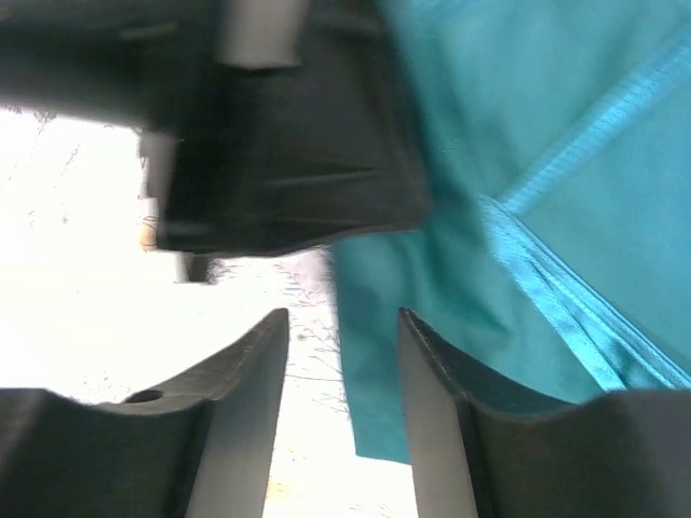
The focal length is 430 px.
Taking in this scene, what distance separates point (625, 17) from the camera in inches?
5.61

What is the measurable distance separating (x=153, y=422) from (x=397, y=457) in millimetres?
193

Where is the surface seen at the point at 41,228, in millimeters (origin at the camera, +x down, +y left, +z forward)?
(-17, 149, 205)

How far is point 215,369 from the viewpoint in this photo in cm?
9.1

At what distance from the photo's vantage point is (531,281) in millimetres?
176

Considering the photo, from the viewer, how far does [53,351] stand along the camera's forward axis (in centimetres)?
22.9

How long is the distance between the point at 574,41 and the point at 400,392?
160 millimetres

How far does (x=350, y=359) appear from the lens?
202 mm

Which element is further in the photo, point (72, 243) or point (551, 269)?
point (72, 243)

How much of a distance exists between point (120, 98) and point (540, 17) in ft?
0.459

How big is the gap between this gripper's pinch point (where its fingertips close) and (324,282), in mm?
44

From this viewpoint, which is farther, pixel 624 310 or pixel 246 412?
pixel 624 310

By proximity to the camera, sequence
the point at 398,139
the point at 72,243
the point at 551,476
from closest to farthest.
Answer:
1. the point at 551,476
2. the point at 398,139
3. the point at 72,243

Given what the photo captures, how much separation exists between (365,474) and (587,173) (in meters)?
0.179

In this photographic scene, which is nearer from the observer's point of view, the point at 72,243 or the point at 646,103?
the point at 646,103

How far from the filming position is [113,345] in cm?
22.2

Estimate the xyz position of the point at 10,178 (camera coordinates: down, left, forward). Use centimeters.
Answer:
(-4.1, 15.9, 19.9)

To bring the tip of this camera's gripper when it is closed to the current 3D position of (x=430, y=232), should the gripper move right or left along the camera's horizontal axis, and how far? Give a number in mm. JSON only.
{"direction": "right", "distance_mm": 36}

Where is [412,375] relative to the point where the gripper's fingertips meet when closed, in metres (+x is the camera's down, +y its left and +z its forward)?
(0.011, -0.020, -0.033)

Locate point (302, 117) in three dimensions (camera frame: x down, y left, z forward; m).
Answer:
(-0.036, 0.011, 0.105)

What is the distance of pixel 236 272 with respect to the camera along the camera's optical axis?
0.644 ft

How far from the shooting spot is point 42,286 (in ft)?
0.710

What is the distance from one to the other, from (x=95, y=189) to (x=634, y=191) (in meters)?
0.228

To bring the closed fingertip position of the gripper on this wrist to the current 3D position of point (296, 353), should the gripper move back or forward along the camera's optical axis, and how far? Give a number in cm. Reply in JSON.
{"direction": "forward", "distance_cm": 5.6}

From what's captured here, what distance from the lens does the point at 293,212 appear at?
12.4 centimetres

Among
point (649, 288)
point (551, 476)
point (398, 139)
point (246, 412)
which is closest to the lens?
point (551, 476)

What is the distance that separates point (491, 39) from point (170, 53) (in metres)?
0.120
